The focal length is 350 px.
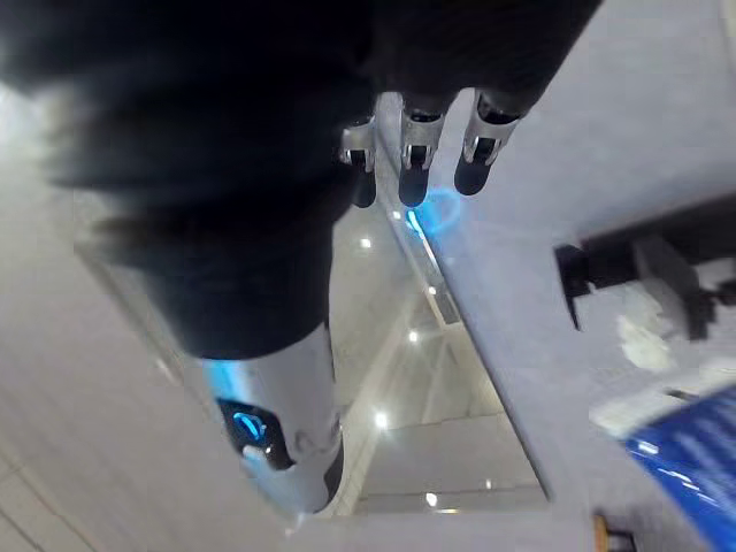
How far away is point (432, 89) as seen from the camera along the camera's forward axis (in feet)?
0.233

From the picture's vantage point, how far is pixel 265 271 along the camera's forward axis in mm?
67

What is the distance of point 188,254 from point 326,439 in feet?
0.198

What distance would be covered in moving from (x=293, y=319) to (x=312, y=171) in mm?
31

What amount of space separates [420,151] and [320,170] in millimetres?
94

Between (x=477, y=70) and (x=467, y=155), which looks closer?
(x=477, y=70)

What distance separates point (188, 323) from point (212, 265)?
0.056 ft

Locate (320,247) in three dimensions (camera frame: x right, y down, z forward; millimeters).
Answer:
(-8, -9, 71)

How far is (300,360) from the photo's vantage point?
81 mm

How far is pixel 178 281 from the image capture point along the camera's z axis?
0.064 metres

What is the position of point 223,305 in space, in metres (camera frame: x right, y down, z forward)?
(-0.027, 0.003, 0.069)

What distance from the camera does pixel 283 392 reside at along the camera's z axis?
0.083 m

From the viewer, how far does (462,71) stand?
0.207ft

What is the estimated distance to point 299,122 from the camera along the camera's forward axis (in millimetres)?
54

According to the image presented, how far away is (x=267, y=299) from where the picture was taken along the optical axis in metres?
0.070

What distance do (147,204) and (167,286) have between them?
1.6 centimetres

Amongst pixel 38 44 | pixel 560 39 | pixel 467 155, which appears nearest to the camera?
pixel 38 44

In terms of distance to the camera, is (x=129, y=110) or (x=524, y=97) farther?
(x=524, y=97)

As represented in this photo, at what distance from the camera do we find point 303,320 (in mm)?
75

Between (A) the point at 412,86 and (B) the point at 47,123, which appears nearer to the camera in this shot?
(B) the point at 47,123

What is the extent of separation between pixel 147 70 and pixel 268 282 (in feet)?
0.122

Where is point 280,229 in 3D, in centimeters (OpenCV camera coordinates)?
(-1.4, -1.1, 6.3)

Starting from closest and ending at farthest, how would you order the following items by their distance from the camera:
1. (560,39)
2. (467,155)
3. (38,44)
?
(38,44) → (560,39) → (467,155)
